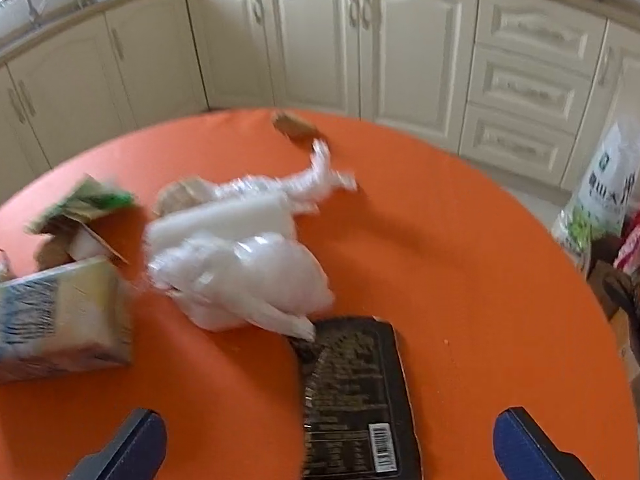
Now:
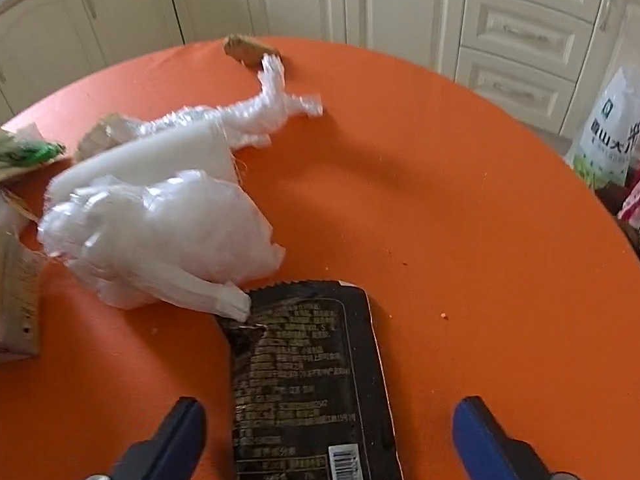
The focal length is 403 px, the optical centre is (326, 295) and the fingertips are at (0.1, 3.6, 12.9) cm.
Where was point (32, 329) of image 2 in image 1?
[129, 342]
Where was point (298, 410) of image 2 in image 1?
[348, 400]
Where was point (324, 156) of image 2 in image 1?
[359, 223]
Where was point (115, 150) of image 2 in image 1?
[202, 210]
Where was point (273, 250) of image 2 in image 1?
[328, 294]
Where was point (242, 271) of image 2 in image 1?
[309, 308]
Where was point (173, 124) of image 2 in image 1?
[244, 191]
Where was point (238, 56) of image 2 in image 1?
[284, 130]
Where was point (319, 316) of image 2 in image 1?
[361, 339]
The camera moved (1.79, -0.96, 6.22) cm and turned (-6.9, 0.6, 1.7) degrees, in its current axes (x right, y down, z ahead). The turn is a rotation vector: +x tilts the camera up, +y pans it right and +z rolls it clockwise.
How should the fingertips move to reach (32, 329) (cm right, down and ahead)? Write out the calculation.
In image 1: (129, 342)
Lens distortion: too large to triangulate
Depth by eye ~ 14.1 cm
Right of the camera ~ -12.8 cm
Down from the camera ~ 1.5 cm
From the fingertips = (right, down, depth) - fingertips = (-12.8, 1.5, 14.1) - (0.1, 3.6, 12.9) = (-12.9, -2.1, 1.2) cm
Between the fingers? no
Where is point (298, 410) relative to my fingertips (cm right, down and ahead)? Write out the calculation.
In image 1: (348, 400)
Lens distortion: small
With the camera's turn undone = (348, 400) rotated by (6.9, -0.6, -1.7) degrees = (346, 349)
Parallax in y = 349 - 410 = -61 px
Pixels from centre = 349 - 295 = 54 px
Depth = (focal length * move down - pixels from centre * move ahead) / parallax = (403 * (-0.96) - 54 * 6.22) / (-61) = (-386.88 - 335.88) / (-61) = -722.76 / (-61) = 11.8 cm
Right of the camera = (x - centre x) * depth / focal length = (298 - 326) * 11.8 / 403 = -0.8 cm
Down from the camera = (y - centre y) * depth / focal length = (410 - 295) * 11.8 / 403 = 3.4 cm
From the fingertips = (right, down, depth) - fingertips = (-0.8, 3.4, 11.8) - (0.1, 3.6, 12.9) = (-0.9, -0.2, -1.1) cm
Between the fingers? yes
